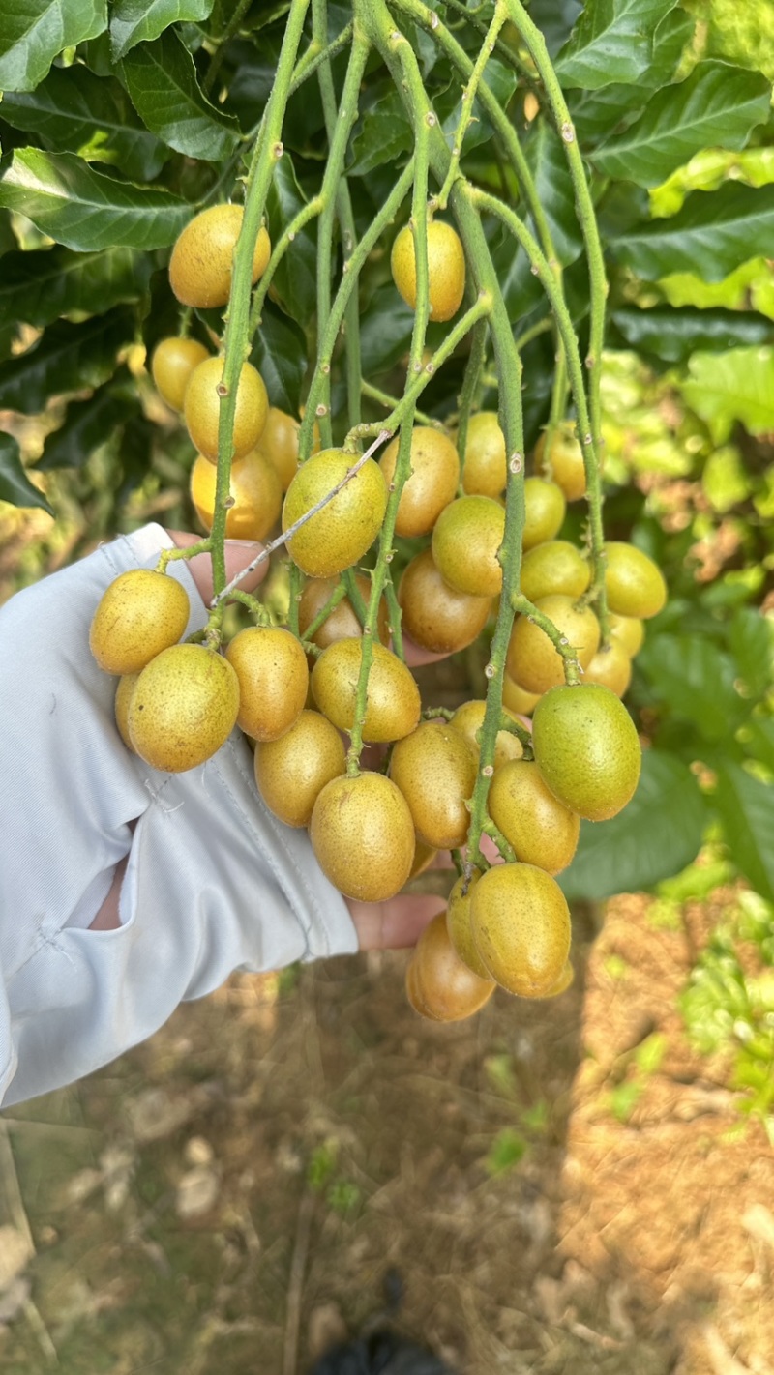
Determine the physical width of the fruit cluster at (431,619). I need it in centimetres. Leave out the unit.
11.9

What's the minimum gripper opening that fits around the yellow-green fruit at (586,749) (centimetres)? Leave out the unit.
2.2

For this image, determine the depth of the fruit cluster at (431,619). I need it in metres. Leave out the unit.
0.343

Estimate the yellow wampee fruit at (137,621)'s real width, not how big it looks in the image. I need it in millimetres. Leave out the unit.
18

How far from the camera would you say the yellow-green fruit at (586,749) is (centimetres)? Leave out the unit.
29.5

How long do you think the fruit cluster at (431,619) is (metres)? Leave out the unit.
0.192

